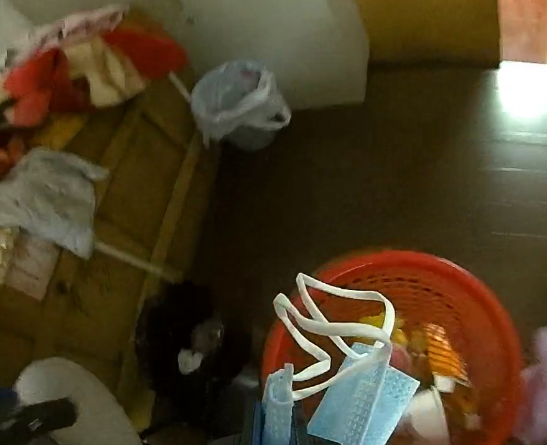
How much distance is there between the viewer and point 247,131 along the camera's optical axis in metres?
1.166

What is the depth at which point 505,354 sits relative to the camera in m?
0.240

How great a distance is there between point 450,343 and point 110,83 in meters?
0.816

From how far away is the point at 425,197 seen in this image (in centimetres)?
97.3

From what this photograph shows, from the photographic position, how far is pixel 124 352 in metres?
0.851

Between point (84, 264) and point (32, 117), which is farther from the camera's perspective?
point (84, 264)

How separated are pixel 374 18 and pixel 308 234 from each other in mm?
882

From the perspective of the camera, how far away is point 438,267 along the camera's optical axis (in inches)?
11.44

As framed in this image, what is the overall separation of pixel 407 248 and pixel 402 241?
2.5cm

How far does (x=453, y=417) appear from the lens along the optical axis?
0.260 metres

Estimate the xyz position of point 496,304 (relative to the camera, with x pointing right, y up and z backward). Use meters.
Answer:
(0.172, -0.054, -0.254)

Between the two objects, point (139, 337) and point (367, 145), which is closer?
point (139, 337)

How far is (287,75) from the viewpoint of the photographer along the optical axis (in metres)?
1.175

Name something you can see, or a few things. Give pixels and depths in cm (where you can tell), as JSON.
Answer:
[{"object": "red mesh basket", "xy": [478, 287]}, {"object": "light blue face mask", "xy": [359, 406], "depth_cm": 13.1}, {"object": "wooden chest", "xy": [124, 188], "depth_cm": 88.7}]

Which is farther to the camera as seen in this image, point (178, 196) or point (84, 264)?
point (178, 196)

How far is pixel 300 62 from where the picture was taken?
3.685 feet

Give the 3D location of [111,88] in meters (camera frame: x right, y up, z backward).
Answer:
(-0.350, 0.315, -0.766)

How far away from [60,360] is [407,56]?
150.0 cm
